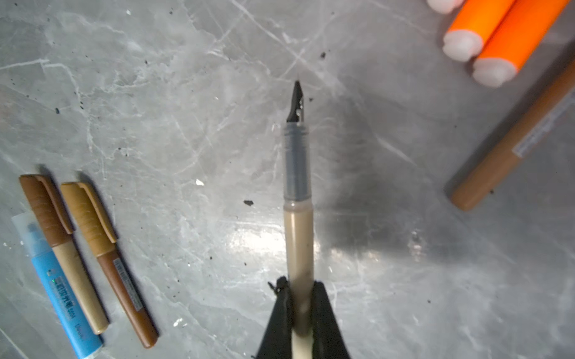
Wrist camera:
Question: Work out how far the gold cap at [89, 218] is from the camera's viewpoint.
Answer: It's roughly 165 millimetres from the lens.

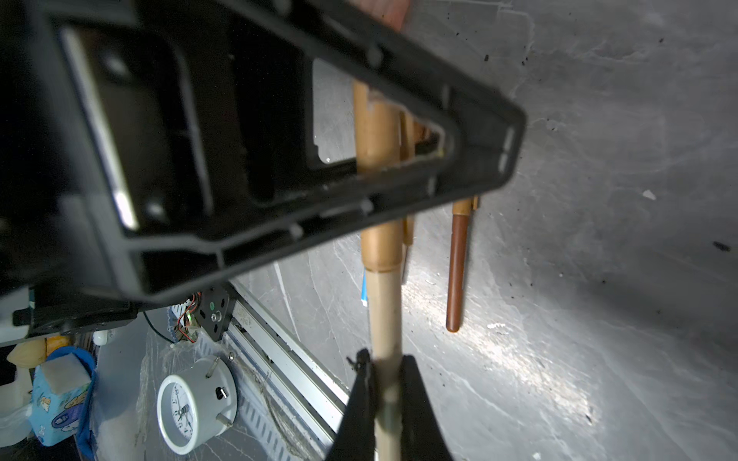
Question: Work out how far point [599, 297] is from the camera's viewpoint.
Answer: It's roughly 153 millimetres from the lens.

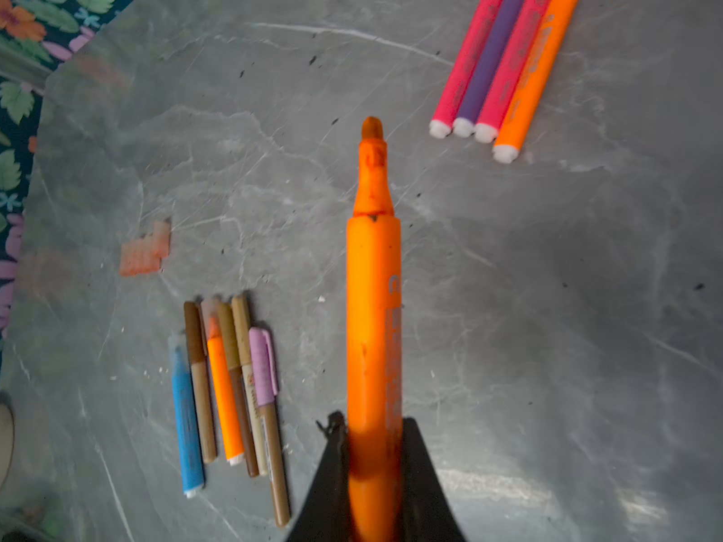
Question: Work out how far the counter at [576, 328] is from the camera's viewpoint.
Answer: It's roughly 165 millimetres from the lens.

